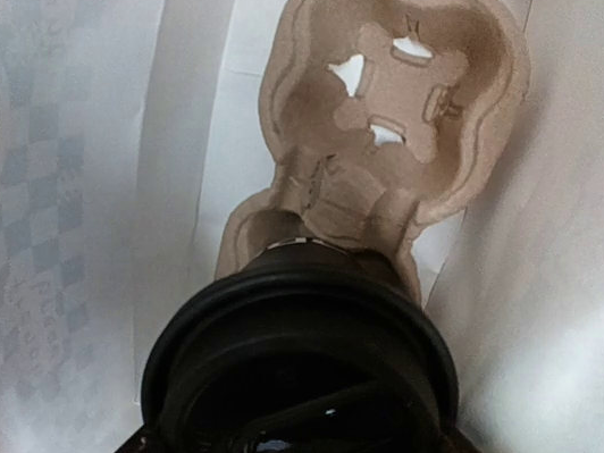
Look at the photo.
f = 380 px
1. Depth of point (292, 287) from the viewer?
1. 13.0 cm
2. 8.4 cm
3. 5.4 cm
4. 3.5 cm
2.
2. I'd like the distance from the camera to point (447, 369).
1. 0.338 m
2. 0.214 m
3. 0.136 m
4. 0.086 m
4.
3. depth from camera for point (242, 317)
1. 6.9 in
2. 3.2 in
2.
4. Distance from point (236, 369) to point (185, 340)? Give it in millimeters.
18 mm
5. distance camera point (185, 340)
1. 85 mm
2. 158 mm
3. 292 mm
1.
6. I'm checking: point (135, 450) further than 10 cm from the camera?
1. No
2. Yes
1.
